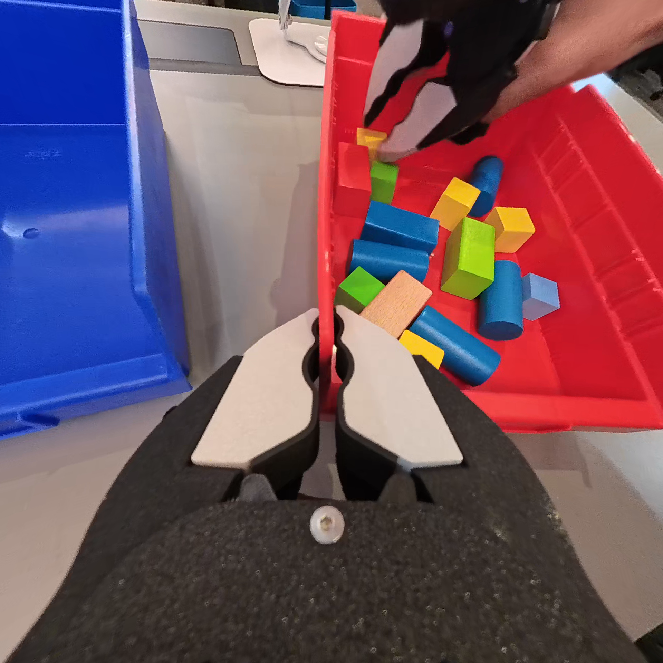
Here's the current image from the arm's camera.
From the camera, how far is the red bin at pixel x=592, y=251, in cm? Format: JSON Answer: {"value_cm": 20.5}
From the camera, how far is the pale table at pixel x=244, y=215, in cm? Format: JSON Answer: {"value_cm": 24.6}
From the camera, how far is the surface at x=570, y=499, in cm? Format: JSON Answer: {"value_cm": 18.4}
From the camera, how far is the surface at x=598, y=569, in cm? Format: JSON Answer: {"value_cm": 16.9}
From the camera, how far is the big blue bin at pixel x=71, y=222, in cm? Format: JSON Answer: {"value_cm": 21.2}
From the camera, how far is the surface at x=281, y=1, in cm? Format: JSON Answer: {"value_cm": 34.7}
